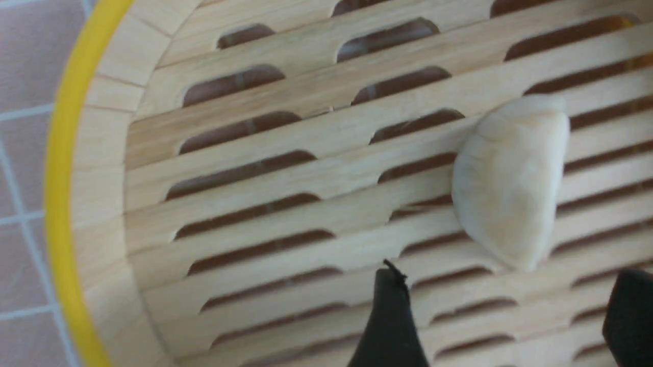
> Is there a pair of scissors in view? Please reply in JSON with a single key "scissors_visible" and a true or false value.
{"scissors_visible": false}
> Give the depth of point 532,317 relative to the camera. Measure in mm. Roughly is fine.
176
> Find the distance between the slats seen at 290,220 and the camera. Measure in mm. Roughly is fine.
172
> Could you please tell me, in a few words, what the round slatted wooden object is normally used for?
Steaming food
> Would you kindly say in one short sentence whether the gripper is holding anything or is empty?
The gripper is empty.
